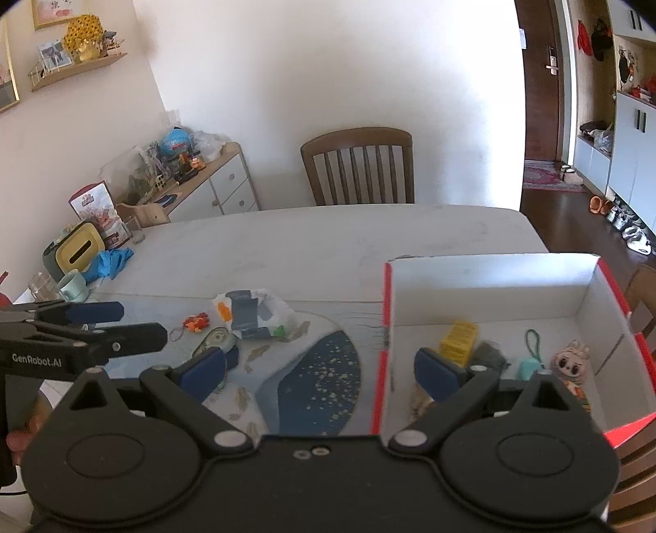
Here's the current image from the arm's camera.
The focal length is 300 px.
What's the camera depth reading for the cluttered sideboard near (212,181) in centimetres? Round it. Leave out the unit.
113
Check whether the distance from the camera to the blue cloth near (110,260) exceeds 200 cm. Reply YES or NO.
NO.
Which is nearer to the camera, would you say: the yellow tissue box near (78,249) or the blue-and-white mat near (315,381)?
blue-and-white mat
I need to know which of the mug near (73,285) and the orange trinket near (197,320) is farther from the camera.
mug
